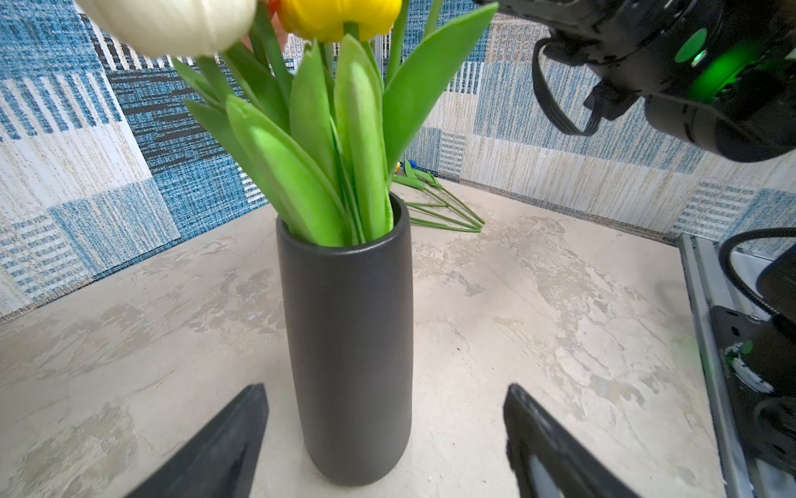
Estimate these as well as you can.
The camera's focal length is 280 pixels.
Q1. Turn the image a quarter turn counterclockwise. Which of the black vase seen at x=346, y=287 or the yellow tulip seen at x=311, y=18 would then be further right?
A1. the black vase

Q2. In a Cartesian frame with y pointing up over the image, would subtracting the y of the black vase seen at x=346, y=287 from the y of the yellow tulip seen at x=311, y=18 give a negative or positive number?
A2. positive

